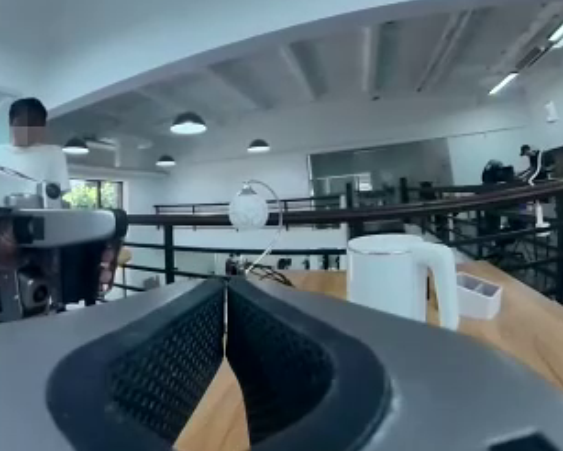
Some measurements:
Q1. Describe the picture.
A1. Seen past a gripper's dark textured jaws, a white kettle and a small white box sit on a table by a dark railing, with a person at the left and dome lamps hanging from the ceiling.

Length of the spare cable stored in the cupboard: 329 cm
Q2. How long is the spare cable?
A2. 329 cm

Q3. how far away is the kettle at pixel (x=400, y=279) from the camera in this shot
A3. 0.46 meters

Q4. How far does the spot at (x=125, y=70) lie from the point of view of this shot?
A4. 1.81 meters

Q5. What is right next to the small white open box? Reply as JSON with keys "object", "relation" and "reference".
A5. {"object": "white kettle", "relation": "next to", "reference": "small white open box"}

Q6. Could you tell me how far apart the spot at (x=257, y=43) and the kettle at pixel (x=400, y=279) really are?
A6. 1.76 meters

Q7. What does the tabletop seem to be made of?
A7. The tabletop seems to be made of wood.

